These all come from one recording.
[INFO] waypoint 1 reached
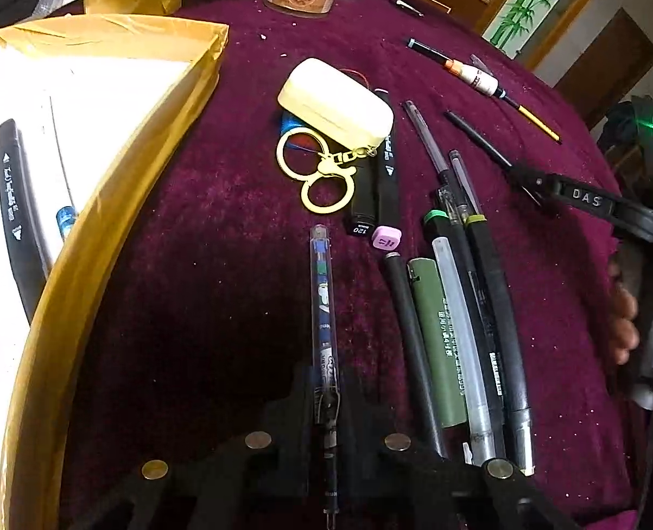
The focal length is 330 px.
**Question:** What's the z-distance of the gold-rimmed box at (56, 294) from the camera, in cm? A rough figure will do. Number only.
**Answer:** 7

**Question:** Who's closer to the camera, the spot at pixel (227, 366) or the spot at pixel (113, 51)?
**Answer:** spot at pixel (227, 366)

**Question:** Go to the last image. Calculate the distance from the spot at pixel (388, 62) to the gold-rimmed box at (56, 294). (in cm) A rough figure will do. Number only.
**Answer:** 34

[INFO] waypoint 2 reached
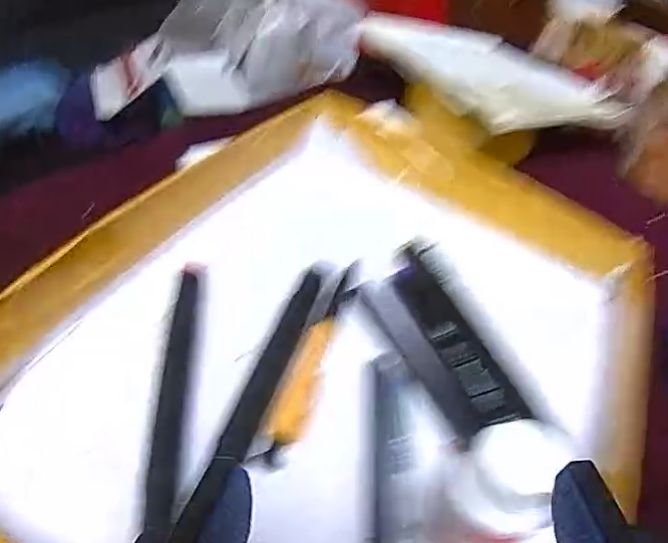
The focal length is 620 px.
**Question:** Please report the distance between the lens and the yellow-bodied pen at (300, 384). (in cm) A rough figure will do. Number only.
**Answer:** 25

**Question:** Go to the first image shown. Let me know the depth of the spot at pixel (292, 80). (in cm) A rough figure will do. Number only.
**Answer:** 15

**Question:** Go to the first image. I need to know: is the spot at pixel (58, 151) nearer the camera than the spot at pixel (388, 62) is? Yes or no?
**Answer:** yes

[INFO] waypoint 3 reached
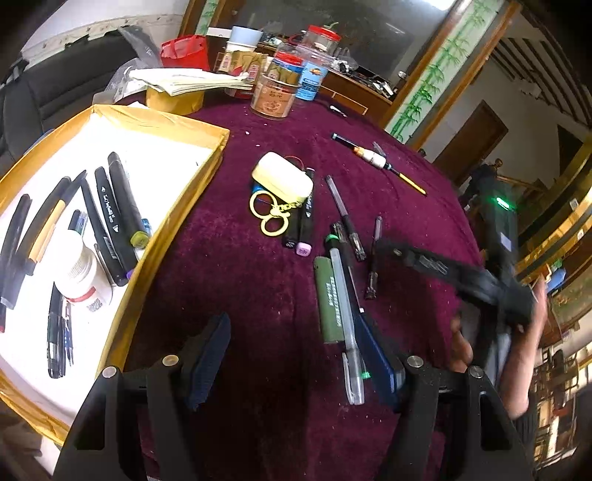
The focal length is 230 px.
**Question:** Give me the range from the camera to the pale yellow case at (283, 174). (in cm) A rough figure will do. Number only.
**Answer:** 23

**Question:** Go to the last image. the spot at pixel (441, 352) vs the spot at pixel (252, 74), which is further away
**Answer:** spot at pixel (252, 74)

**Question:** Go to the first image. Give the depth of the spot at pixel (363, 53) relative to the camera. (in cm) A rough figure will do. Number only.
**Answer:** 29

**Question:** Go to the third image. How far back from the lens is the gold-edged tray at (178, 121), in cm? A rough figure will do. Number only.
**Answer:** 22

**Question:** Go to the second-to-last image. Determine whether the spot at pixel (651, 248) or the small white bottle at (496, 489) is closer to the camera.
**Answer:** small white bottle at (496, 489)

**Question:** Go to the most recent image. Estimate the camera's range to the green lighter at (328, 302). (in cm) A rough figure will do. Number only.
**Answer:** 19

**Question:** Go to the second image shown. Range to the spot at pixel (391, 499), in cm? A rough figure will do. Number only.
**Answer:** 22

